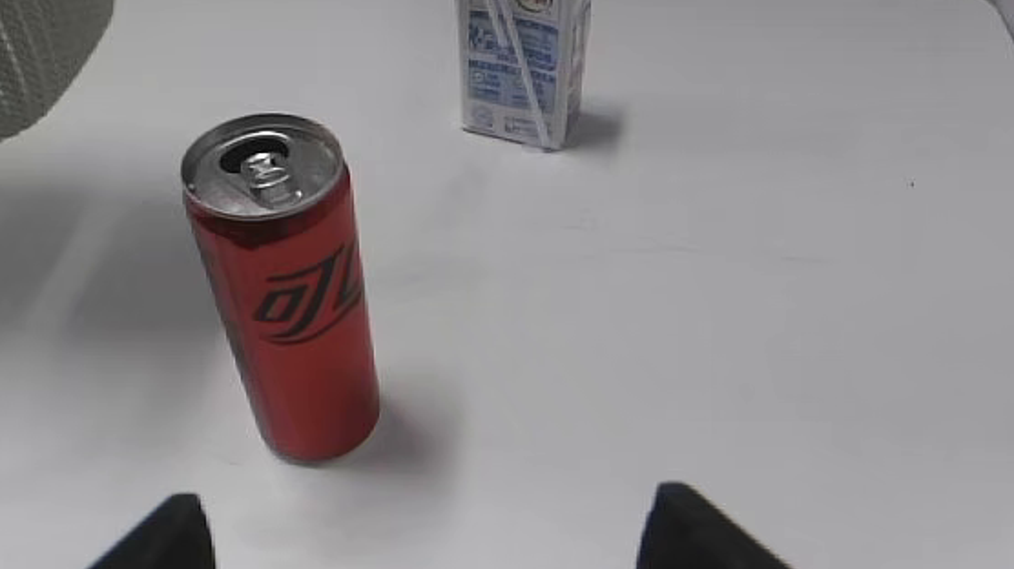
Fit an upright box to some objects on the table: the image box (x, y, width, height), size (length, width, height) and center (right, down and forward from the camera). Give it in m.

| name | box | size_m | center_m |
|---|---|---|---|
| red soda can | [181, 115, 198, 346] | [0.051, 0.047, 0.141] | [-0.078, 0.013, 0.337] |

